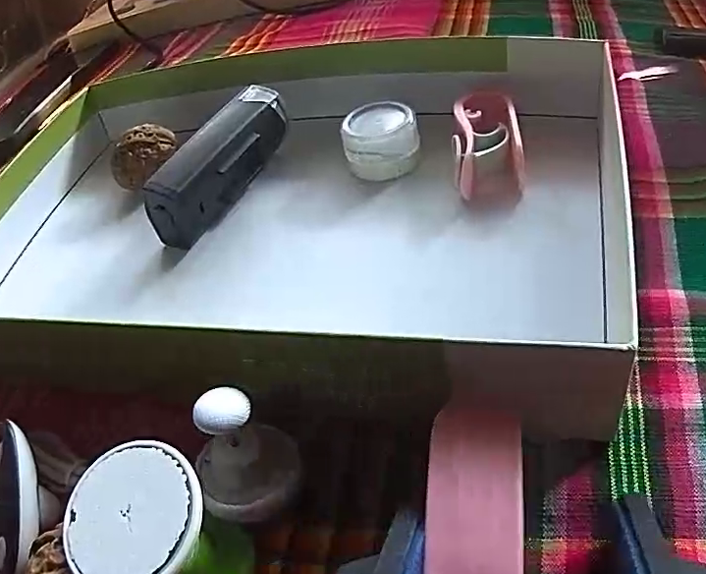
The spot at x=650, y=489 appears at a camera distance of 4.5 inches.
In terms of distance to the camera, between the spot at x=4, y=405 and the spot at x=367, y=451 the larger belongs to the spot at x=4, y=405.
In the comparison between the spot at x=357, y=31 and the spot at x=570, y=468, the closer to the camera is the spot at x=570, y=468.
The straight-line distance between the spot at x=570, y=468 and the spot at x=569, y=354 is 1.3 inches.
Of the spot at x=569, y=354 and the spot at x=45, y=498, nearest the camera position is the spot at x=569, y=354.
